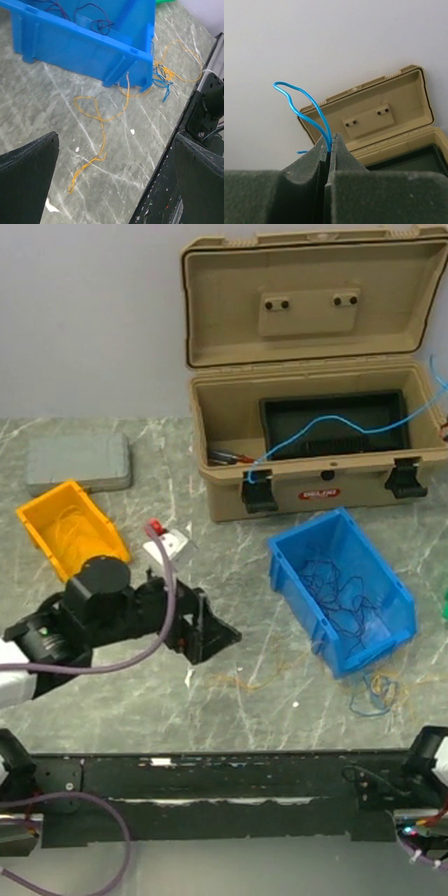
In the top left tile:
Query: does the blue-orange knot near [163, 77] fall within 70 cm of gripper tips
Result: Yes
